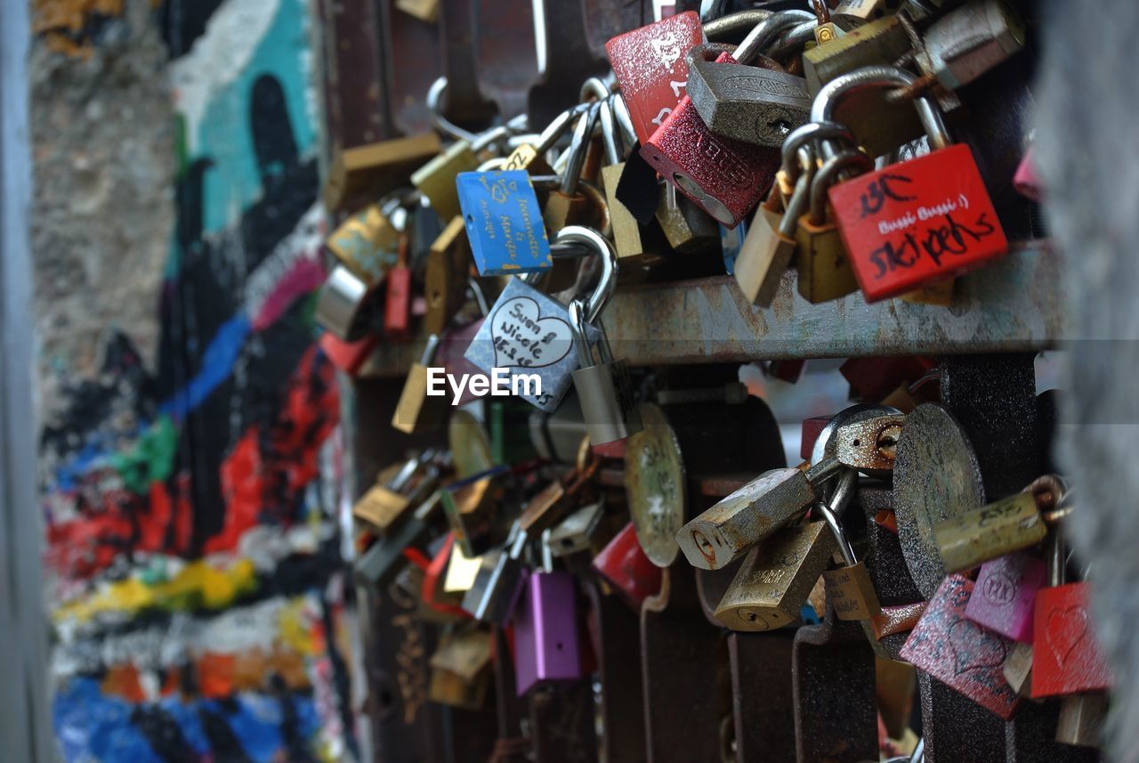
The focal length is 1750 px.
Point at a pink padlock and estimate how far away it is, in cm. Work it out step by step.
Location: (1007, 596)
Edges: (993, 631), (1024, 554)
Size in the image = √((1024 − 993)² + (631 − 554)²) = 83 px
Physical size ≈ 2.4 cm
Distance = focal length × physical size / size in the image = 1750 × 2.4 / 83 = 50.6 cm
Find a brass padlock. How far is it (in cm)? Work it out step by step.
Location: (826, 236)
Edges: (816, 303), (836, 154)
Size in the image = √((836 − 816)² + (303 − 154)²) = 150 px
Physical size ≈ 4.5 cm
Distance = focal length × physical size / size in the image = 1750 × 4.5 / 150 = 52.5 cm
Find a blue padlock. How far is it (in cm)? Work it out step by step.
Location: (504, 223)
Edges: (480, 172), (527, 272)
Size in the image = √((527 − 480)² + (272 − 172)²) = 110 px
Physical size ≈ 4.0 cm
Distance = focal length × physical size / size in the image = 1750 × 4.0 / 110 = 63.6 cm
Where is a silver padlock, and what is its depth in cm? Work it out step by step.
Location: (747, 93)
Edges: (688, 60), (802, 123)
Size in the image = √((802 − 688)² + (123 − 60)²) = 130 px
Physical size ≈ 4.1 cm
Distance = focal length × physical size / size in the image = 1750 × 4.1 / 130 = 55.2 cm
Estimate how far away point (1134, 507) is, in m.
0.37
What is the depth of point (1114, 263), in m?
0.37
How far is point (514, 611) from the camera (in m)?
0.84
